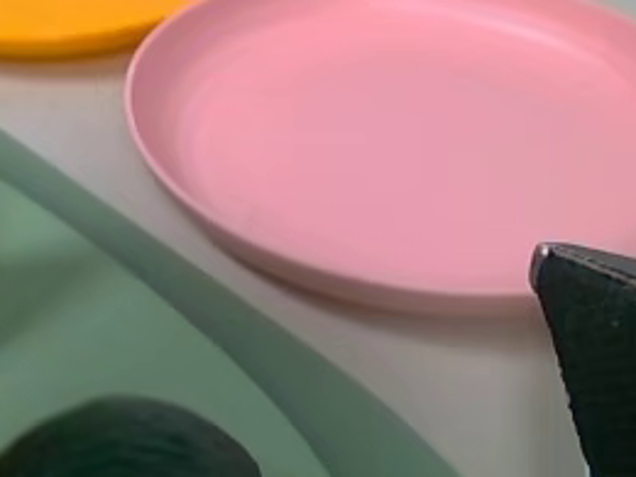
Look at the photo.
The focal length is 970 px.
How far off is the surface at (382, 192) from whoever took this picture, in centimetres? 30.4 cm.
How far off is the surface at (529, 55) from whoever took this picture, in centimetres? 36.9 cm.
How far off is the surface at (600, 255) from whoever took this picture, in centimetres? 10.0 cm.
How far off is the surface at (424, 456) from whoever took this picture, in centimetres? 22.5 cm.
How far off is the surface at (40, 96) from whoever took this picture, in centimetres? 34.2 cm.
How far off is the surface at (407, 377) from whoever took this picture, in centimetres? 24.5 cm.
